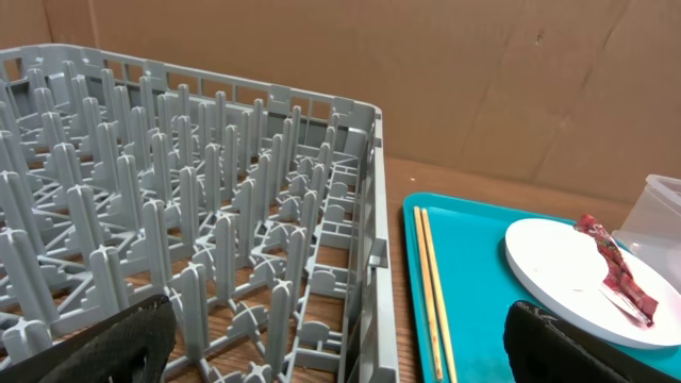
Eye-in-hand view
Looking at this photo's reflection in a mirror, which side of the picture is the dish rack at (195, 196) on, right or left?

right

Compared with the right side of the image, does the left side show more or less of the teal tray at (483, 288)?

less

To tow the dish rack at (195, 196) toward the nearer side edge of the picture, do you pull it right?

no

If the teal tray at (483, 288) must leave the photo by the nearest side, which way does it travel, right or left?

right

